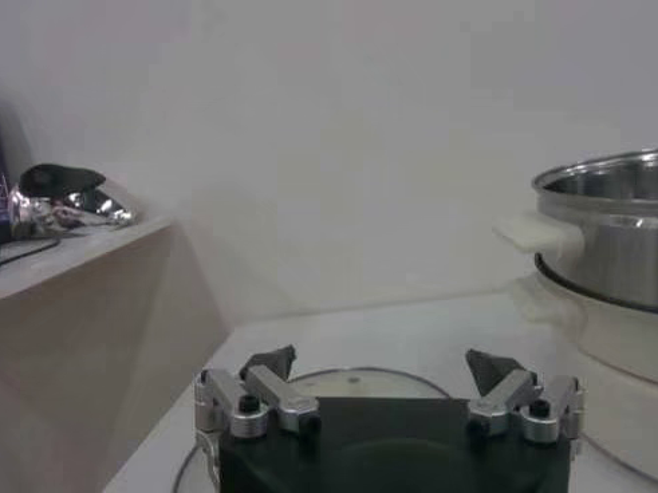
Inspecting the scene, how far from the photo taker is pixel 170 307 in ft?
2.698

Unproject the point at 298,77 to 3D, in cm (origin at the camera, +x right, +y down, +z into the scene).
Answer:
(-4.6, -26.0, 68.3)

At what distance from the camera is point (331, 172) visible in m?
0.712

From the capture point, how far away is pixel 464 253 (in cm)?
71.0

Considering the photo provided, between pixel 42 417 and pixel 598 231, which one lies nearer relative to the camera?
pixel 598 231

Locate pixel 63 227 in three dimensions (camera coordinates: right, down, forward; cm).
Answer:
(-40.6, -3.0, 70.8)

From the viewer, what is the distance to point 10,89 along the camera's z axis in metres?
0.763

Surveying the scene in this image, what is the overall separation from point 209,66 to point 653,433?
71.5 centimetres

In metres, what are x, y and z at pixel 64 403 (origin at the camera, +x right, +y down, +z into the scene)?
(-0.524, 0.314, 0.915)

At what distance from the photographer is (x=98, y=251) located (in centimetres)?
60.2

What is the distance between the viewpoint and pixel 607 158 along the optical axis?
463mm

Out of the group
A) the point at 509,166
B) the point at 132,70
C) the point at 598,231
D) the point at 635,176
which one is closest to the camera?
the point at 598,231

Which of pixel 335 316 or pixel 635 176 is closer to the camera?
pixel 635 176

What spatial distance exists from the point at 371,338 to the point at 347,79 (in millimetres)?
391

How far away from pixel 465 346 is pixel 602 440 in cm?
23.0

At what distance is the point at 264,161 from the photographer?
725 millimetres

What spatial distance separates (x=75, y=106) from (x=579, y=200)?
0.769 meters

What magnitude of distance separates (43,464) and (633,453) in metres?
1.096

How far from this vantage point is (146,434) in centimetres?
90.8

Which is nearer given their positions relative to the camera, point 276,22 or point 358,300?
point 276,22

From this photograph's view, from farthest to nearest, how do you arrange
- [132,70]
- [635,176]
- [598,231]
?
[132,70], [635,176], [598,231]

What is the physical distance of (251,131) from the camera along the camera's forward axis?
0.716 metres

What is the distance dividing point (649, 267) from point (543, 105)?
439mm
